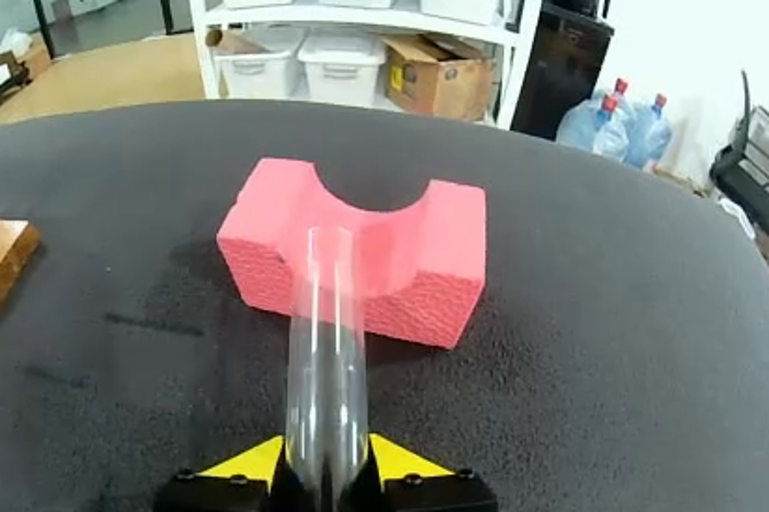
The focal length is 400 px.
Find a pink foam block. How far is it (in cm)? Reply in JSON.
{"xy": [422, 264], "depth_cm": 11.0}
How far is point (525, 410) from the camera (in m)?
0.12
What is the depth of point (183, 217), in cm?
17.5
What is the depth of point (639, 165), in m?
1.40
